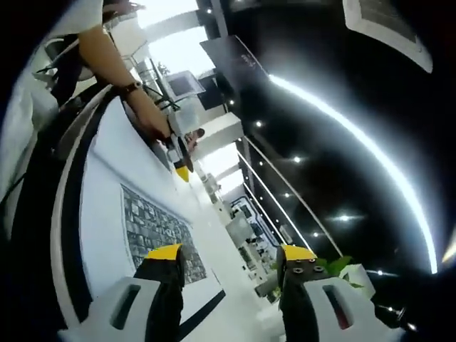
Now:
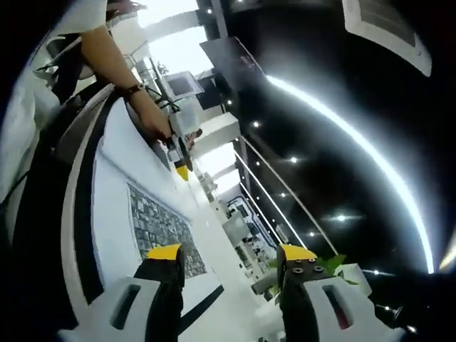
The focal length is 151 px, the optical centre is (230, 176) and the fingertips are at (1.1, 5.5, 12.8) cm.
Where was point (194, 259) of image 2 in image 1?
[194, 264]
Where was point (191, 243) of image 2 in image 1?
[191, 246]
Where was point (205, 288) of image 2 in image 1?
[205, 294]
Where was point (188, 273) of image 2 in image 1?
[187, 279]
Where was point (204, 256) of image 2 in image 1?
[205, 260]
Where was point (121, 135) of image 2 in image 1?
[117, 134]
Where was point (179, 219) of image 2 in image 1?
[179, 221]
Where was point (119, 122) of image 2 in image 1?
[115, 121]
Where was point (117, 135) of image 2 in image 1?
[112, 134]
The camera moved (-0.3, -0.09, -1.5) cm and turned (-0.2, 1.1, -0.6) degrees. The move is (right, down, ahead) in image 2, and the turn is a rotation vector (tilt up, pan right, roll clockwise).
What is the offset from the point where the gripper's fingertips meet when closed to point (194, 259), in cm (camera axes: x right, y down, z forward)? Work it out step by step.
Match in image 1: (194, 264)
Lens distortion: too large to triangulate
Depth ≈ 24.4 cm
Right of the camera ≈ -6.8 cm
Down from the camera ≈ 15.5 cm
Offset = (right, down, depth) - fingertips = (-6.8, 15.5, 24.4) - (1.1, 5.5, 12.8) = (-7.9, 10.0, 11.6) cm
Between the fingers? no
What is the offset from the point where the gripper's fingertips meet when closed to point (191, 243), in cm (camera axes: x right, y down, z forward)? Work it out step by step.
Match in image 1: (191, 246)
Lens distortion: small
Corrected for the turn = (191, 246) rotated by (0.2, -1.1, 0.6) degrees = (187, 245)
Shift in x = 187 - 191 = -4 px, too small to triangulate
Depth ≈ 28.6 cm
Right of the camera ≈ -8.2 cm
Down from the camera ≈ 14.0 cm
Offset = (right, down, depth) - fingertips = (-8.2, 14.0, 28.6) - (1.1, 5.5, 12.8) = (-9.3, 8.5, 15.8) cm
Between the fingers? no
